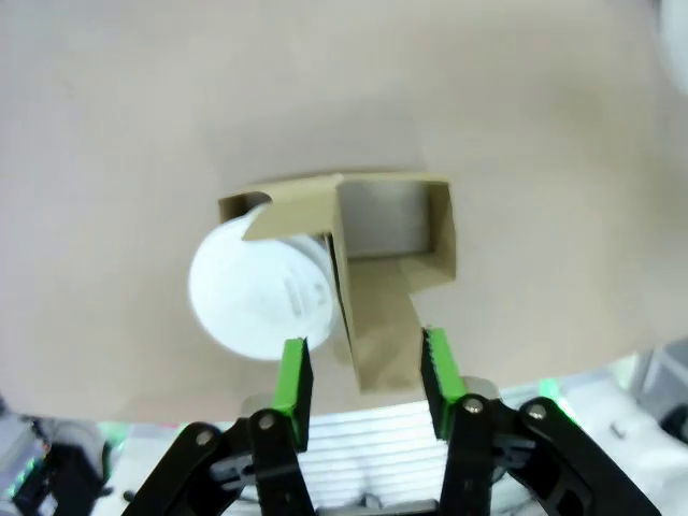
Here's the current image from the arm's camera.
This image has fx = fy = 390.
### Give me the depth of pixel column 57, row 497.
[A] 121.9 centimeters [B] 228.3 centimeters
[A] 121.9 centimeters

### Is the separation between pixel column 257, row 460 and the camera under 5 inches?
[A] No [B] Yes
[B] Yes

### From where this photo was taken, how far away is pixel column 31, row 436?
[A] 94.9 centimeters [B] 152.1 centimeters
[B] 152.1 centimeters

